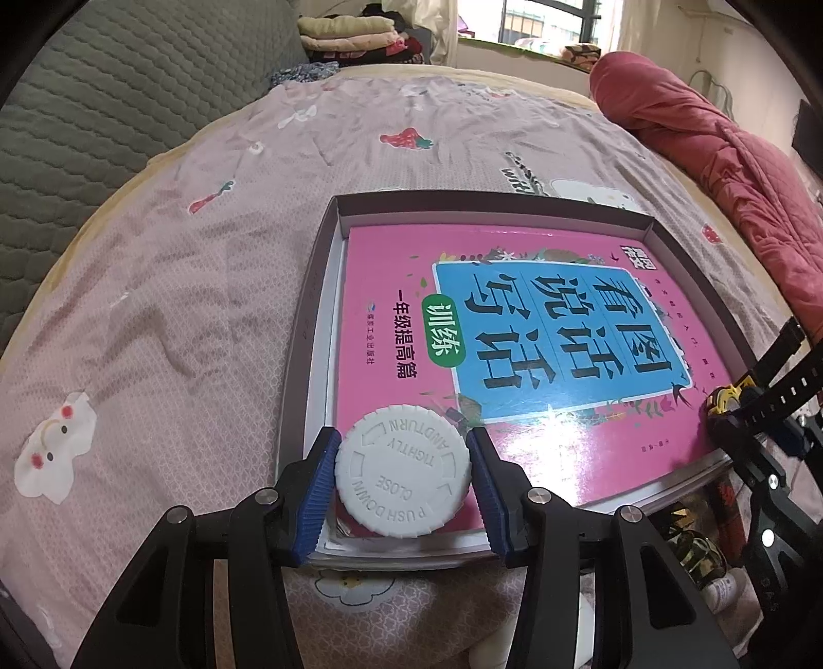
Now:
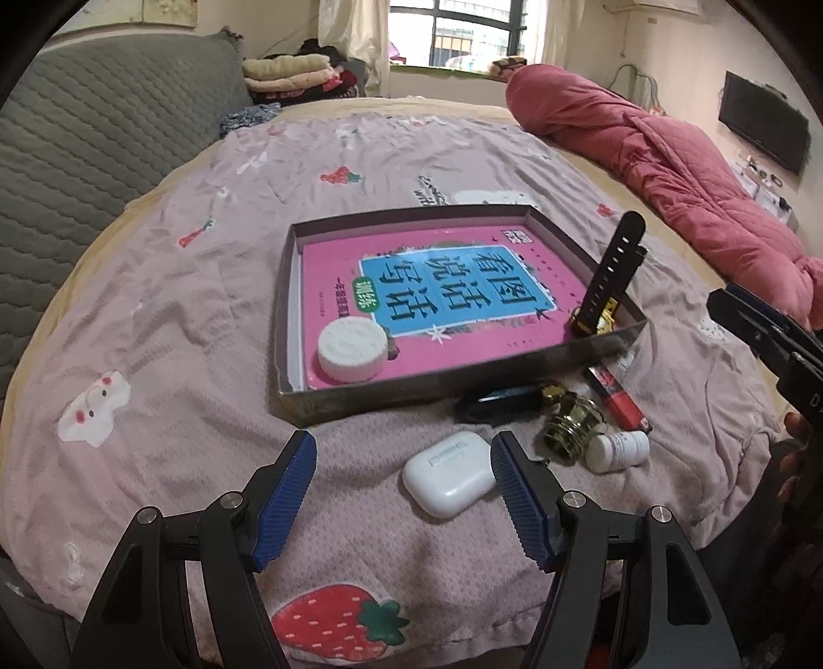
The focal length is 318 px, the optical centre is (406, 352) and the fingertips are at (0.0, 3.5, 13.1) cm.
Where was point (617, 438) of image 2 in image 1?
[722, 583]
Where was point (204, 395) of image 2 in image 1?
[171, 476]
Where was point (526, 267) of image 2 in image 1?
[655, 309]
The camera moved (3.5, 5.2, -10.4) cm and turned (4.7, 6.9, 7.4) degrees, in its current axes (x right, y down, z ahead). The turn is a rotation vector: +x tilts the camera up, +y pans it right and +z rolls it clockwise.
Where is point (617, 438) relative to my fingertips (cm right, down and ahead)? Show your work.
In image 1: (722, 583)
Lens distortion: too large to triangulate
Depth: about 17.7 cm
Right of the camera: about 14.4 cm
Down from the camera: about 5.9 cm
From the fingertips = (right, down, depth) - fingertips = (14.4, 5.9, 17.7) - (0.0, 3.5, 13.1) = (14.4, 2.4, 4.6) cm
Would the fingertips close on that exact spot? no
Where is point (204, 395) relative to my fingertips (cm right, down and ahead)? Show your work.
In image 1: (171, 476)
Lens distortion: too large to triangulate
Depth: about 19.4 cm
Right of the camera: about -14.5 cm
Down from the camera: about 3.1 cm
From the fingertips = (right, down, depth) - fingertips = (-14.5, 3.1, 19.4) - (0.0, 3.5, 13.1) = (-14.5, -0.4, 6.3) cm
Would the fingertips close on that exact spot? no
